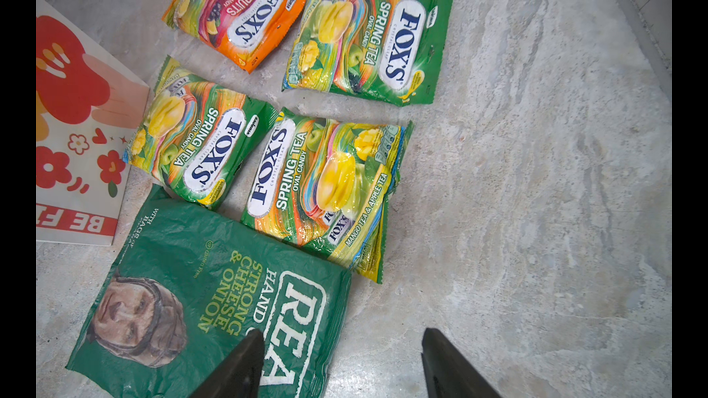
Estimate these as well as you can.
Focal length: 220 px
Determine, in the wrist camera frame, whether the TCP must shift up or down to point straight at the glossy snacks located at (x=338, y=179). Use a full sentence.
As shown by the wrist cam, the gripper reaches the glossy snacks located at (x=338, y=179) in aim by moving up.
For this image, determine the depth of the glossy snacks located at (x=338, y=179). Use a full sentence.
The camera's distance to the glossy snacks located at (x=338, y=179) comes out to 208 mm.
